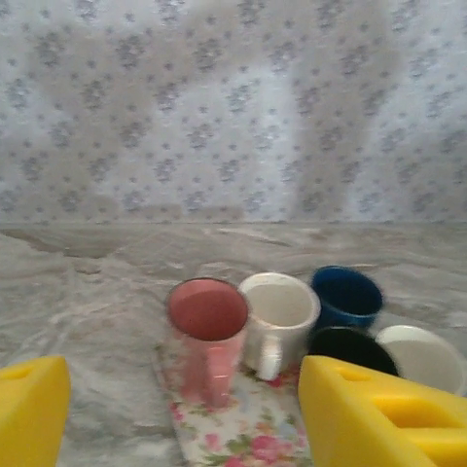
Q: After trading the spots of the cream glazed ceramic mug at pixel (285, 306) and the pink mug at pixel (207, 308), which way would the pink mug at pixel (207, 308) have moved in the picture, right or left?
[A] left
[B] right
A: [B]
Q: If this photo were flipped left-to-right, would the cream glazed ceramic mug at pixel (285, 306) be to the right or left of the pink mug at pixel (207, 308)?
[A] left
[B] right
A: [A]
